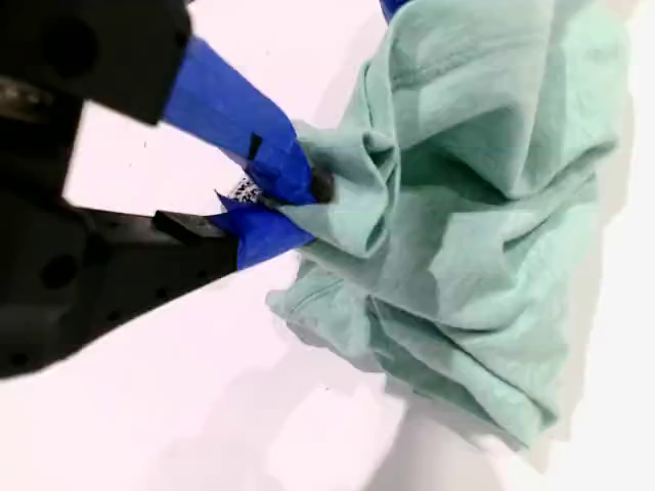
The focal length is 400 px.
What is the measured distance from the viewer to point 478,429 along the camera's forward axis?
13.4 centimetres

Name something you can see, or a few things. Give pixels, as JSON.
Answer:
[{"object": "tshirt", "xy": [482, 235]}]

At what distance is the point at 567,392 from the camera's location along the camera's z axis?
0.12 meters
